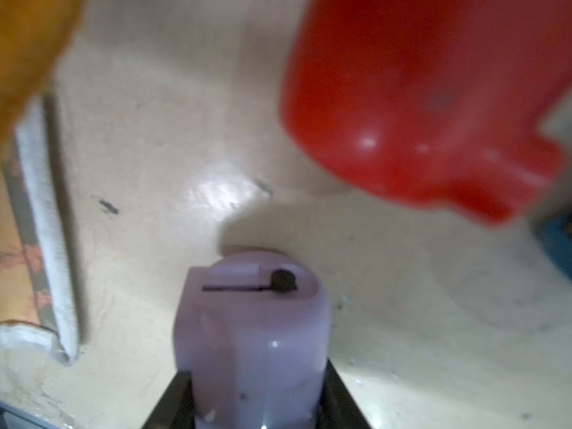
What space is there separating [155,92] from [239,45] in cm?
2.6

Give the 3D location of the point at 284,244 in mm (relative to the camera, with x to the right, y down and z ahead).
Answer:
(-1, 9, 81)

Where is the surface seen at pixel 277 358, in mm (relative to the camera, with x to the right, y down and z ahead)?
(-2, 32, 64)

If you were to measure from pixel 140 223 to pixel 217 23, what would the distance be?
0.060 meters

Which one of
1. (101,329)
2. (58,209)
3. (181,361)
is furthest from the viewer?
(101,329)

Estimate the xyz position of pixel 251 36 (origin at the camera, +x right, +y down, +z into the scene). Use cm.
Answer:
(-0.8, -3.7, 6.0)

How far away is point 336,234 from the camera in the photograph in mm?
78

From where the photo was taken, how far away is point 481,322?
0.084 metres

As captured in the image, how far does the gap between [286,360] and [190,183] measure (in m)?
0.052

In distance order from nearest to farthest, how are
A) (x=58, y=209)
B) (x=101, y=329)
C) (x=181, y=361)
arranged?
(x=181, y=361), (x=58, y=209), (x=101, y=329)

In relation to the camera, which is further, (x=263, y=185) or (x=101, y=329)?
(x=101, y=329)

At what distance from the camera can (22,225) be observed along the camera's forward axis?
0.294 feet

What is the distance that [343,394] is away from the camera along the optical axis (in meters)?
0.074

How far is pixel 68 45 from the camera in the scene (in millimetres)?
65

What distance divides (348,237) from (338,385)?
0.039m

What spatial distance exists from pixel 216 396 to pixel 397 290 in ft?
0.189

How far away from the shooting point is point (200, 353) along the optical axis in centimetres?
6.4

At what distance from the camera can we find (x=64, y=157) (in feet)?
0.256

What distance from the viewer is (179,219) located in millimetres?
82

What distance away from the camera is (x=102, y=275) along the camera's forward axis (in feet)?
0.318

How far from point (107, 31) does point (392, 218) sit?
3.39 inches
